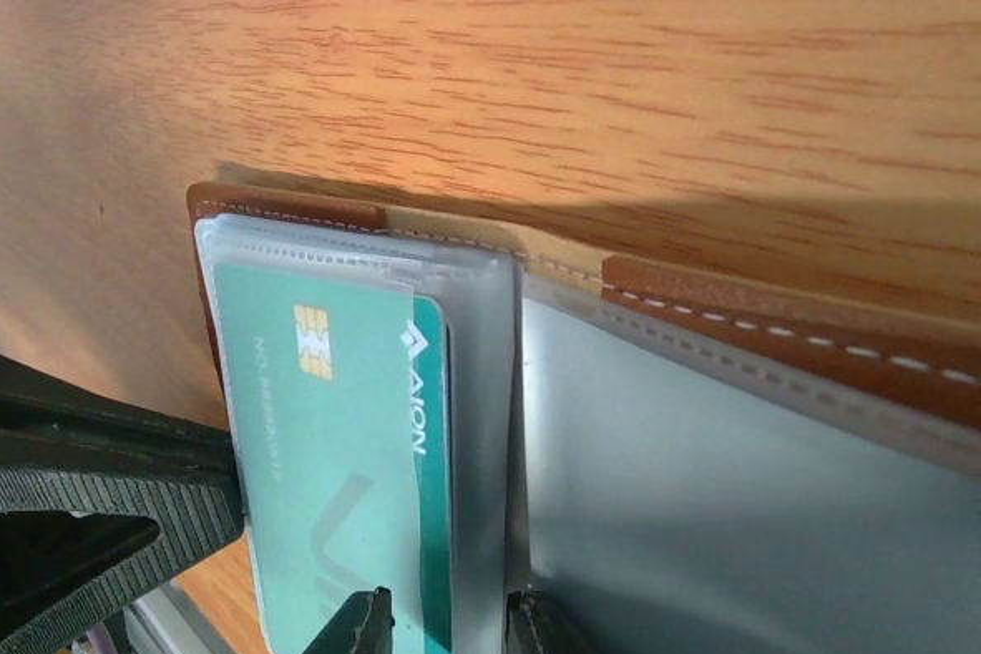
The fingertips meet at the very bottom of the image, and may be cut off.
Am I, at my fingertips, closer than 1 in to the wallet?
(A) Yes
(B) No
Answer:
B
does the gripper's pointing line pass within 0.8 in of the teal credit card
(A) Yes
(B) No
Answer:
B
Estimate how far from the lens the teal credit card is.
(A) 8.0 in
(B) 5.6 in
(C) 3.9 in
Answer:
C
